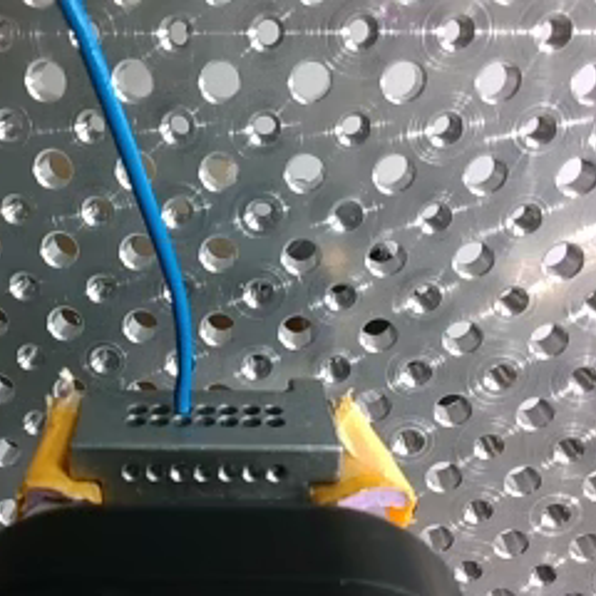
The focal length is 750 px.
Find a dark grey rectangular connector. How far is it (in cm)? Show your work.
Location: (252, 450)
Edges: (72, 444), (336, 440)
Size in pixels = √((336 − 72)² + (444 − 440)²) = 264 px
Actual size ≈ 4.1 cm
Distance = focal length × actual size / size in pixels = 750 × 4.1 / 264 = 11.6 cm
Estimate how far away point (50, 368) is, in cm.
20.0
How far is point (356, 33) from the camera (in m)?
0.162
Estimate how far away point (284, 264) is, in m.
0.183
